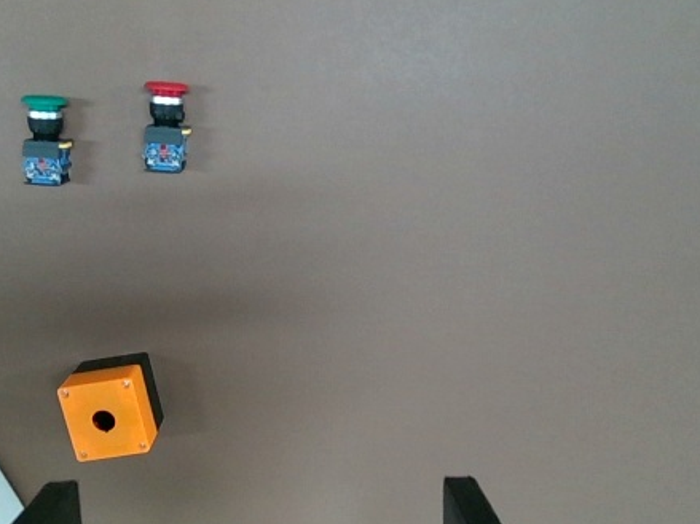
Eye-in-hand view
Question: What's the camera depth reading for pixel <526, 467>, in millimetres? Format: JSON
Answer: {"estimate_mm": 673}

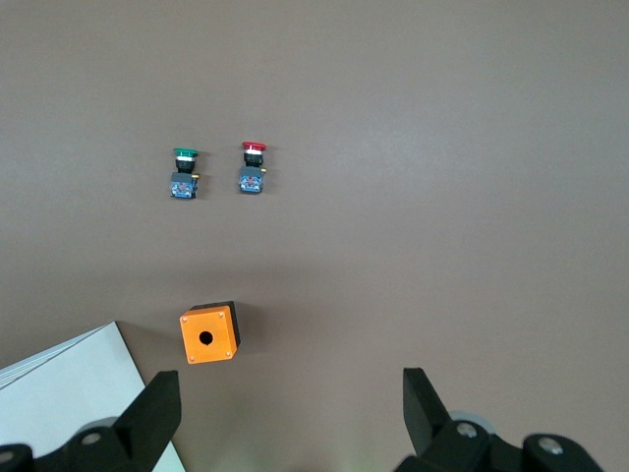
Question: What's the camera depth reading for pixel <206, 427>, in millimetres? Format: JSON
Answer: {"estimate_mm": 677}

